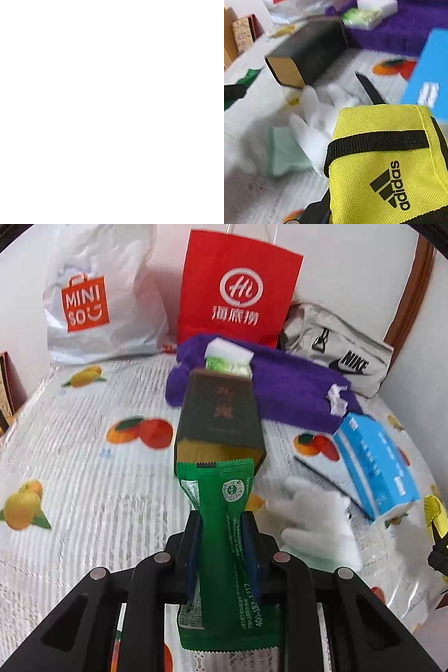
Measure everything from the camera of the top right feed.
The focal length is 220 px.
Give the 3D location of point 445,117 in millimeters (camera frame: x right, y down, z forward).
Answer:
(81, 3, 149)

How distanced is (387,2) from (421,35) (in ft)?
0.602

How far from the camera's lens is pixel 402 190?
9.0 cm

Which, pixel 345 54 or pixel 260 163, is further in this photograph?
pixel 345 54

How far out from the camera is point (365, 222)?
0.083 m

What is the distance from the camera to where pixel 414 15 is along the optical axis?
406 millimetres

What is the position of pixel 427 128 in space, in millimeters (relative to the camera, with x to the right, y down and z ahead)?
(49, 9, 110)

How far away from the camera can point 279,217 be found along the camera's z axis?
20.1 centimetres

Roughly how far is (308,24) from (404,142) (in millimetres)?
321

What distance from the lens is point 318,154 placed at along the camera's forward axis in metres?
0.209

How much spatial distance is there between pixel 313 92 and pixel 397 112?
0.163m

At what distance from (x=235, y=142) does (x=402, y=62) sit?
0.280 metres

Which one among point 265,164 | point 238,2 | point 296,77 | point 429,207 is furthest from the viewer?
point 238,2

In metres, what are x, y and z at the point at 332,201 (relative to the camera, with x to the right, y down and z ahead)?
(-0.003, 0.039, 0.092)

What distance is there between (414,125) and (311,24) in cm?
30.4

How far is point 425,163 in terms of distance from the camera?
97mm

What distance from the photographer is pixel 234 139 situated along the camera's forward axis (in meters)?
0.315

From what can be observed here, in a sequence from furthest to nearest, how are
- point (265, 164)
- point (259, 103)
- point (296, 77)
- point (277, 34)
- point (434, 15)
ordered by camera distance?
point (277, 34) > point (434, 15) > point (259, 103) > point (296, 77) > point (265, 164)

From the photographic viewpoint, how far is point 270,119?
0.312 metres

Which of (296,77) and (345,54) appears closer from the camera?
(296,77)

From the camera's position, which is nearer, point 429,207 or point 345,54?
point 429,207

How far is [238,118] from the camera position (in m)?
0.350

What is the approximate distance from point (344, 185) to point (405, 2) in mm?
475
